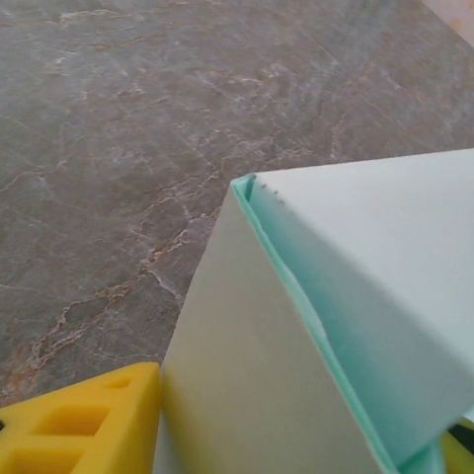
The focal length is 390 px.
Based on this wrist cam shot, is the paper box at pixel (360,306) left of where the TCP is now? -> No.
